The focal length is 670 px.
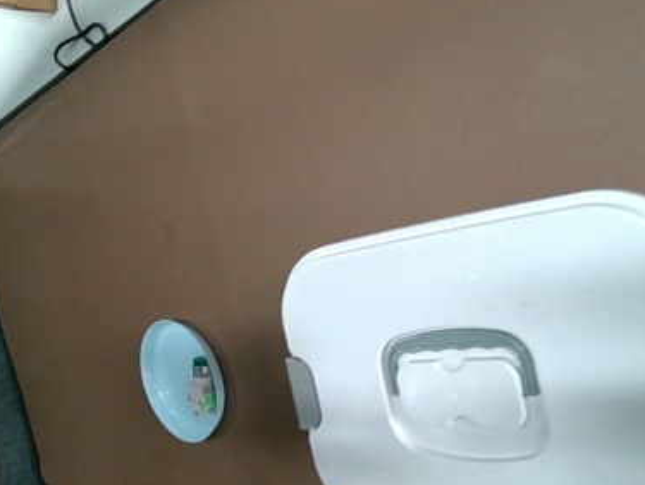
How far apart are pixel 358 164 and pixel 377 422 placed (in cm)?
27.9

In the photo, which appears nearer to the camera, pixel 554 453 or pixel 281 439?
pixel 554 453

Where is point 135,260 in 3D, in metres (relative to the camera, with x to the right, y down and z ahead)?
(-0.285, 0.028, 0.995)

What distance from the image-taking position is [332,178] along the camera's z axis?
0.72 m

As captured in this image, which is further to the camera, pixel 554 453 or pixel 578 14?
pixel 578 14

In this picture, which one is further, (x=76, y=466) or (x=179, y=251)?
(x=76, y=466)

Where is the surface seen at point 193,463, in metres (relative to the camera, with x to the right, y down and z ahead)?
(-0.195, 0.336, 0.975)

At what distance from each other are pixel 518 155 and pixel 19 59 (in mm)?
911

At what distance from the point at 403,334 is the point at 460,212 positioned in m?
0.17

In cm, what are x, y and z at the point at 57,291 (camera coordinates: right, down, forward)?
(-48.5, 8.9, 118.2)

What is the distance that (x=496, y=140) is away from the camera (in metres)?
0.59

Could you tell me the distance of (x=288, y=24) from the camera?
2.383 ft

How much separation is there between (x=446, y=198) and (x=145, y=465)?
73.6cm

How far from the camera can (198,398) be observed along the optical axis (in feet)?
2.99

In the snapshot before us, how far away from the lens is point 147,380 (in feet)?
3.22

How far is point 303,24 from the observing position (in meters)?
0.71

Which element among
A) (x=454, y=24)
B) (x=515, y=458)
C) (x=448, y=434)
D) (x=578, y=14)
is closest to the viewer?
(x=515, y=458)

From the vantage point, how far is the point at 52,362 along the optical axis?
124.9 centimetres

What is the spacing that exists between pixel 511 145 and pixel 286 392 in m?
0.41

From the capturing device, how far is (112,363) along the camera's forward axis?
1.09 m

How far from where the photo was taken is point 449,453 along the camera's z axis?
481mm

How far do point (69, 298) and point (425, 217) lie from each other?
2.482ft

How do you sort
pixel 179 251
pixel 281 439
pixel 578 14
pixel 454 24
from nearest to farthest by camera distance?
1. pixel 578 14
2. pixel 454 24
3. pixel 281 439
4. pixel 179 251
